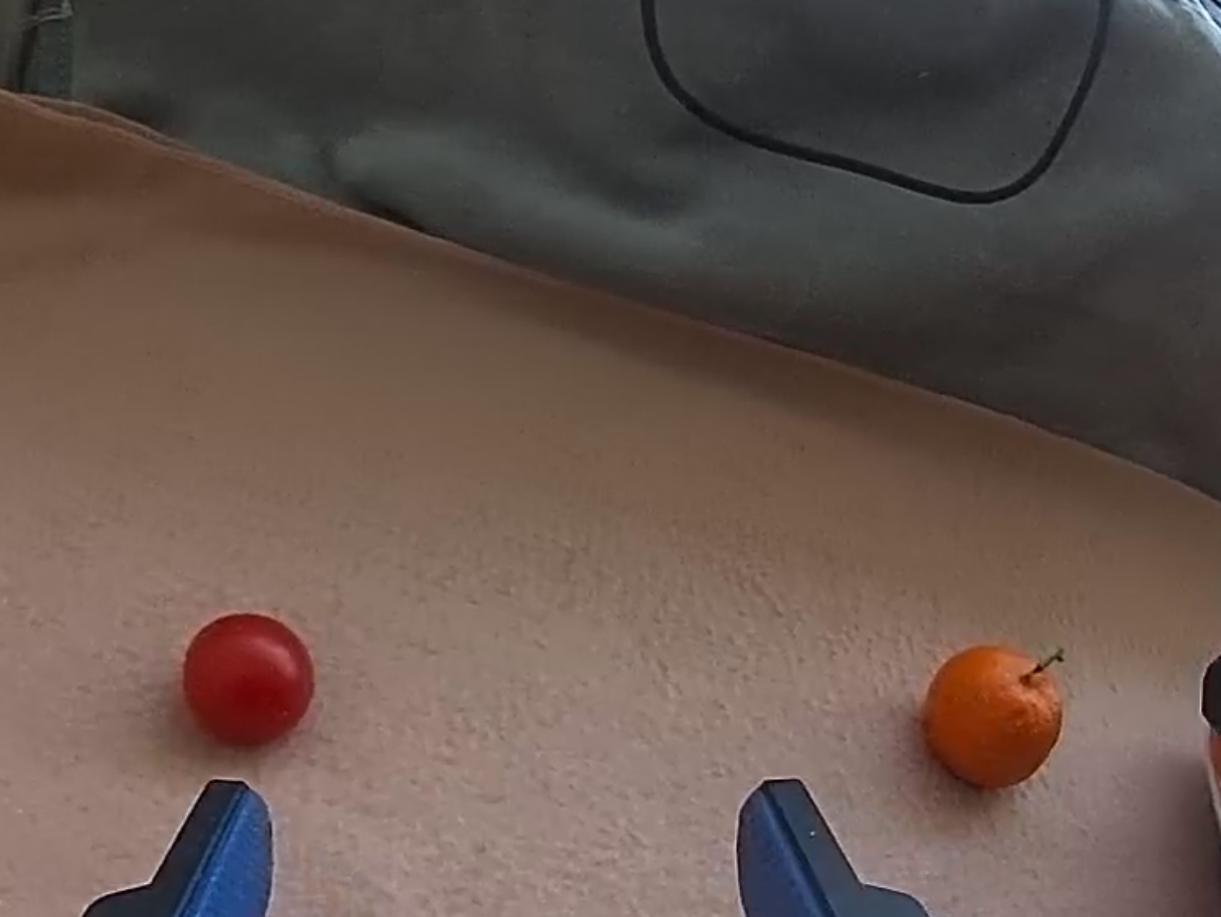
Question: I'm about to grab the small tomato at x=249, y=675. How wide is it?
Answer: 2.5 cm

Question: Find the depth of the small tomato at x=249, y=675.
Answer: 17.9 cm

